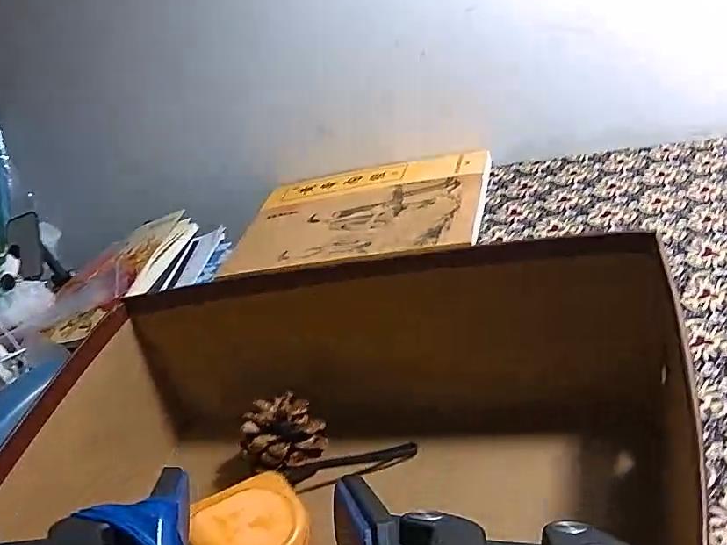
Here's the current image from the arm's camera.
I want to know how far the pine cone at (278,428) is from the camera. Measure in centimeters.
Looks like 36.8 centimeters.
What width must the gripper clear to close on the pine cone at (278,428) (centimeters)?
About 4.8 centimeters across.
